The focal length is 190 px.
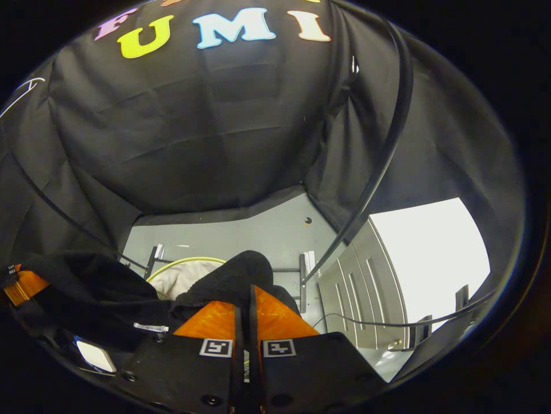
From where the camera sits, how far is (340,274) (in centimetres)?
50.5

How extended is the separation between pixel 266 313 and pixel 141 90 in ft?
3.00

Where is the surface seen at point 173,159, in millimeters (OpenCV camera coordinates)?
(-471, -259, 737)

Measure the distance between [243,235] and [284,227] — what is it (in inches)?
9.16

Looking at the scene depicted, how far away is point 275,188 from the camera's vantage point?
3.552ft

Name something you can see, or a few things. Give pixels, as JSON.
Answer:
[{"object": "black cable", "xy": [396, 132]}, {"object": "laundry hamper", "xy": [179, 270]}, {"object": "black garment", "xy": [233, 276]}]

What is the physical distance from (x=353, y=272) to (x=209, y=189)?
31.80 inches

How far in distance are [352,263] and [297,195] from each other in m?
0.75

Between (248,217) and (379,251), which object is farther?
(248,217)

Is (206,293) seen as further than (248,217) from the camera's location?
No

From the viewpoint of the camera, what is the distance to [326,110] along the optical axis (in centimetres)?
78.1

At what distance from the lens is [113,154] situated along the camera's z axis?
0.60m

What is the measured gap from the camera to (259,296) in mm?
120

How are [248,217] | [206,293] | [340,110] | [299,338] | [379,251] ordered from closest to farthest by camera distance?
[299,338]
[206,293]
[379,251]
[340,110]
[248,217]

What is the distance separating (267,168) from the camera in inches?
36.89

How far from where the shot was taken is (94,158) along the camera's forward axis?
554 millimetres

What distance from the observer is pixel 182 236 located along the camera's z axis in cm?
94.5

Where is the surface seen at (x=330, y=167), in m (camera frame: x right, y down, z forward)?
(0.310, -0.246, 0.961)
